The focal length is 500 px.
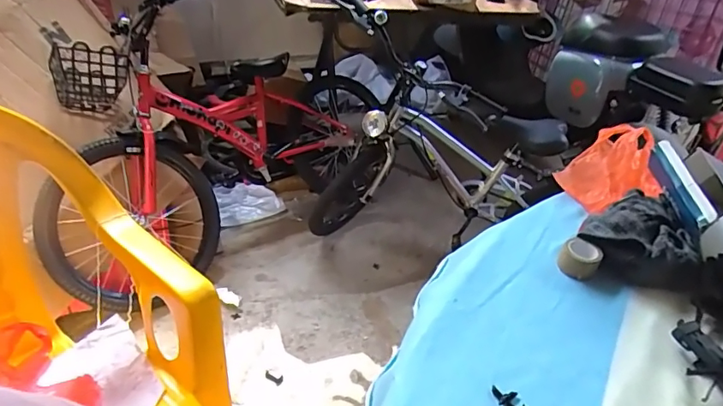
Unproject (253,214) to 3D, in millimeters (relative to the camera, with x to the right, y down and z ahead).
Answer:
(-425, 45, 1950)

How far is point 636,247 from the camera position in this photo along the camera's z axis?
1.595 ft

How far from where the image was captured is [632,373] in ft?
1.361

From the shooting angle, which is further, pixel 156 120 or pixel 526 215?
pixel 156 120

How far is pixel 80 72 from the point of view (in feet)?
4.746

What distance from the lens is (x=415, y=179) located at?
7.413ft

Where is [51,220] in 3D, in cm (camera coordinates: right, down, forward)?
(-82.7, 4.7, 133.0)

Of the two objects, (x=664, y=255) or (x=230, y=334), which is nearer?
(x=664, y=255)

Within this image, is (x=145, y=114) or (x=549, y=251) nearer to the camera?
(x=549, y=251)

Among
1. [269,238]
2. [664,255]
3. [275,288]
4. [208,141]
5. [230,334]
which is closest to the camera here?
[664,255]

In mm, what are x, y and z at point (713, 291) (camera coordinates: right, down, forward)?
(332, 84, 470)

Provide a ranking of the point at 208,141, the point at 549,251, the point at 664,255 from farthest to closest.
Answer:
the point at 208,141, the point at 549,251, the point at 664,255

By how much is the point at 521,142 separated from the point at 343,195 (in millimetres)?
640

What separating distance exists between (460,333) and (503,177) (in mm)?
1236

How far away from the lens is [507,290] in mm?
488

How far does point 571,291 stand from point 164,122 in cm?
149.8

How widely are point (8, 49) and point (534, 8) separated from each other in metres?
1.717

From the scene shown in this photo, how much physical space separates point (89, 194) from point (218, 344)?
35.1cm

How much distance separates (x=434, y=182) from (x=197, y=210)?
1.084m

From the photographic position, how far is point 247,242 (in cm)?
181.1

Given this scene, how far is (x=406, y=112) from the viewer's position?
1.564 meters

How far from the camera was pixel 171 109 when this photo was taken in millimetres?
1624

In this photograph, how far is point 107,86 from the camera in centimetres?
147.5
